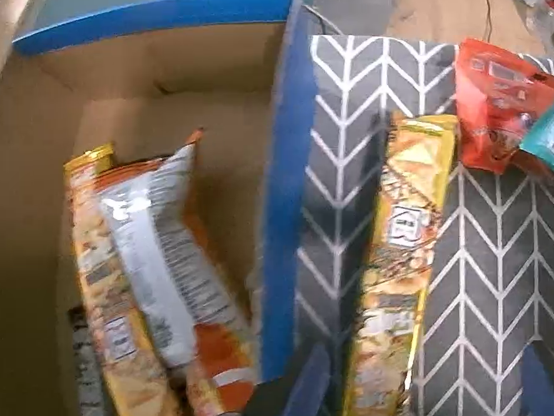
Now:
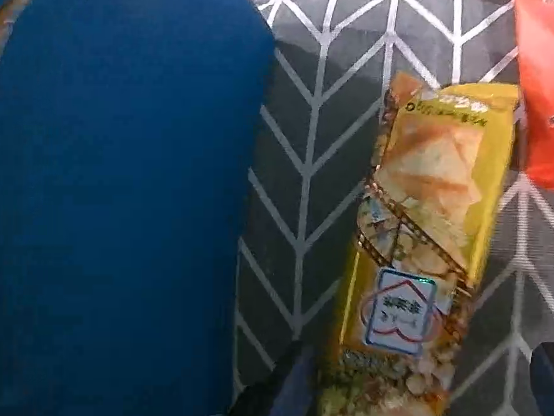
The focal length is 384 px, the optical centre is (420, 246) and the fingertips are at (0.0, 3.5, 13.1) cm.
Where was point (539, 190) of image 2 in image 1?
[469, 171]
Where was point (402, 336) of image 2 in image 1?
[406, 238]
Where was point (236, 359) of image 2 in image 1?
[299, 284]
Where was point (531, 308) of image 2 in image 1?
[470, 235]
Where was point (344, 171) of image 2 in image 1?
[364, 161]
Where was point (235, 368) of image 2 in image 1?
[297, 291]
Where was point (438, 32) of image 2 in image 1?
[410, 85]
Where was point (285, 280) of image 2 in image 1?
[330, 226]
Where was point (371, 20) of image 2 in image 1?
[372, 77]
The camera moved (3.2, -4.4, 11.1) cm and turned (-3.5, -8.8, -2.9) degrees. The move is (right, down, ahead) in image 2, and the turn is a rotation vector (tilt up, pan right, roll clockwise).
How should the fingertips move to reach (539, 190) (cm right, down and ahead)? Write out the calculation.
Same point in image 1: (469, 171)
Lens distortion: small
Without the rotation = (469, 171) rotated by (3.5, 8.8, 2.9) degrees = (536, 148)
Disparity in y = 148 - 190 = -42 px
Pixels from centre = 148 - 246 = -98 px
Depth = (focal length * move down - pixels from centre * move ahead) / disparity = (384 * (-4.4) - (-98) * 11.1) / (-42) = (-1689.6 - (-1087.8)) / (-42) = -601.8 / (-42) = 14.3 cm
Right of the camera ~ 4.6 cm
Down from the camera ~ -2.2 cm
Offset = (right, down, depth) - fingertips = (4.6, -2.2, 14.3) - (0.0, 3.5, 13.1) = (4.6, -5.7, 1.2) cm
If I closed now, would that point be between the fingertips? no
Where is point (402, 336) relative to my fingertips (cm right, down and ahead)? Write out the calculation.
Same point in image 1: (406, 238)
Lens distortion: small
Without the rotation = (406, 238) rotated by (3.5, 8.8, 2.9) degrees = (466, 215)
Disparity in y = 215 - 336 = -121 px
Pixels from centre = 215 - 246 = -31 px
Depth = (focal length * move down - pixels from centre * move ahead) / disparity = (384 * (-4.4) - (-31) * 11.1) / (-121) = (-1689.6 - (-344.1)) / (-121) = -1345.5 / (-121) = 11.1 cm
Right of the camera = (x - centre x) * depth / focal length = (402 - 420) * 11.1 / 384 = -0.5 cm
Down from the camera = (y - centre y) * depth / focal length = (336 - 246) * 11.1 / 384 = 2.6 cm
Offset = (right, down, depth) - fingertips = (-0.5, 2.6, 11.1) - (0.0, 3.5, 13.1) = (-0.5, -0.9, -2.0) cm
If I closed now, would that point be between the fingertips? maybe
